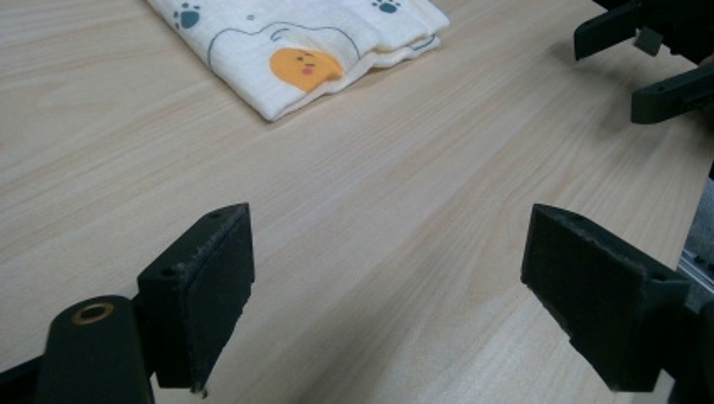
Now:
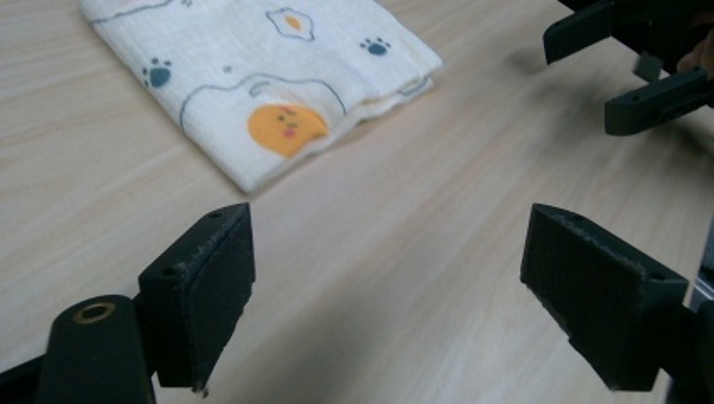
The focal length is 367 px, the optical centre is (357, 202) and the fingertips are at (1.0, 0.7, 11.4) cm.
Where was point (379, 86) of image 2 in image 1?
[390, 37]
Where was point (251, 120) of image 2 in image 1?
[273, 59]
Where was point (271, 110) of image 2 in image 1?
[290, 51]
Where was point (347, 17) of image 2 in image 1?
out of view
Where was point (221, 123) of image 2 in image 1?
[245, 60]
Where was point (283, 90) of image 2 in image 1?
[302, 35]
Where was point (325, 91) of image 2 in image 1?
[341, 37]
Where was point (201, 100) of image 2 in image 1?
[227, 39]
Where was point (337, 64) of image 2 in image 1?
[351, 15]
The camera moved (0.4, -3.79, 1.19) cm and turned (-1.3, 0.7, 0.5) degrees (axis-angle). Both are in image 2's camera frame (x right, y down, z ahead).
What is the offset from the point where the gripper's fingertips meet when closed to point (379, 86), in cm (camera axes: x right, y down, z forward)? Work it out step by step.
In image 1: (390, 37)
Lens distortion: small
With the camera's turn undone = (390, 37) rotated by (1.3, -0.7, -0.5) degrees = (384, 27)
Parallax in y = 27 - 86 = -59 px
Pixels from centre = 27 - 202 = -175 px
Depth = (focal length * move down - pixels from centre * move ahead) / parallax = (367 * (-3.79) - (-175) * 1.19) / (-59) = (-1390.93 - (-208.25)) / (-59) = -1182.68 / (-59) = 20.0 cm
Right of the camera = (x - centre x) * depth / focal length = (379 - 357) * 20.0 / 367 = 1.2 cm
Down from the camera = (y - centre y) * depth / focal length = (86 - 202) * 20.0 / 367 = -6.3 cm
From the fingertips = (right, down, depth) - fingertips = (1.2, -6.3, 20.0) - (1.0, 0.7, 11.4) = (0.2, -7.0, 8.6) cm
Between the fingers? no
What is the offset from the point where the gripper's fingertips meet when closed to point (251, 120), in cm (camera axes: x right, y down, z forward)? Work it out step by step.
In image 1: (273, 59)
Lens distortion: small
With the camera's turn undone = (273, 59) rotated by (1.3, -0.7, -0.5) degrees = (266, 50)
Parallax in y = 50 - 120 = -70 px
Pixels from centre = 50 - 202 = -152 px
Depth = (focal length * move down - pixels from centre * move ahead) / parallax = (367 * (-3.79) - (-152) * 1.19) / (-70) = (-1390.93 - (-180.88)) / (-70) = -1210.05 / (-70) = 17.3 cm
Right of the camera = (x - centre x) * depth / focal length = (251 - 357) * 17.3 / 367 = -5.0 cm
Down from the camera = (y - centre y) * depth / focal length = (120 - 202) * 17.3 / 367 = -3.9 cm
From the fingertips = (right, down, depth) - fingertips = (-5.0, -3.9, 17.3) - (1.0, 0.7, 11.4) = (-6.0, -4.6, 5.9) cm
Between the fingers? no
